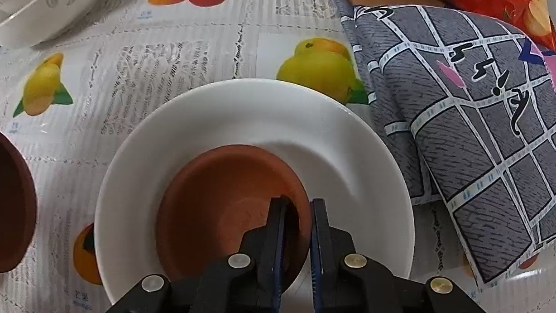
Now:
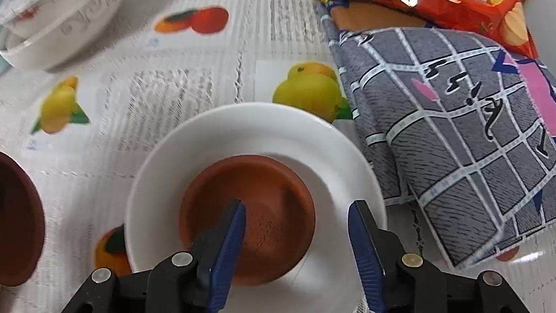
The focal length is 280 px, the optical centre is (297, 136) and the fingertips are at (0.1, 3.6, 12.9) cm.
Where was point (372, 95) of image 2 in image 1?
[394, 77]
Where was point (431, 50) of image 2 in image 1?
[456, 31]
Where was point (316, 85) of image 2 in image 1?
[326, 64]
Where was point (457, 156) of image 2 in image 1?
[490, 153]
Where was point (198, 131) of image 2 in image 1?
[185, 112]
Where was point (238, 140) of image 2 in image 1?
[234, 123]
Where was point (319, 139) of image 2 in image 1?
[331, 125]
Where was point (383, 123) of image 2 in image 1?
[407, 110]
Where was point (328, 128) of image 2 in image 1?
[344, 112]
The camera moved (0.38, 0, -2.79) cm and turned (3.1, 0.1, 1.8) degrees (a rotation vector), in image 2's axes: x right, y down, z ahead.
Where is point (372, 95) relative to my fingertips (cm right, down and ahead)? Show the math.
In image 1: (394, 77)
Lens distortion: too large to triangulate
Depth by eye ~ 17.1 cm
Right of the camera ~ 4.7 cm
Down from the camera ~ -2.6 cm
Offset = (right, down, depth) - fingertips = (4.7, -2.6, 17.1) - (0.1, 3.6, 12.9) = (4.6, -6.2, 4.2) cm
Would closing now pinch that exact spot? no
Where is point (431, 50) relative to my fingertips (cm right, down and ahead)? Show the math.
In image 1: (456, 31)
Lens distortion: too large to triangulate
Depth by eye ~ 19.7 cm
Right of the camera ~ 10.7 cm
Down from the camera ~ -6.9 cm
Offset = (right, down, depth) - fingertips = (10.7, -6.9, 19.7) - (0.1, 3.6, 12.9) = (10.6, -10.5, 6.8) cm
Would closing now pinch that exact spot? no
